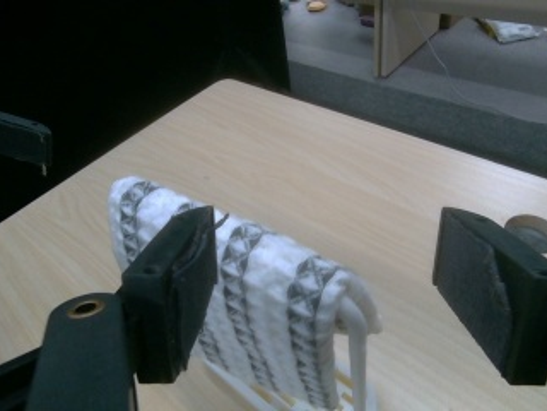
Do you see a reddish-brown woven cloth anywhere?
No.

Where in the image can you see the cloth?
column 264, row 290

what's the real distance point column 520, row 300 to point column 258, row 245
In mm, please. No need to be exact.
About 102 mm.

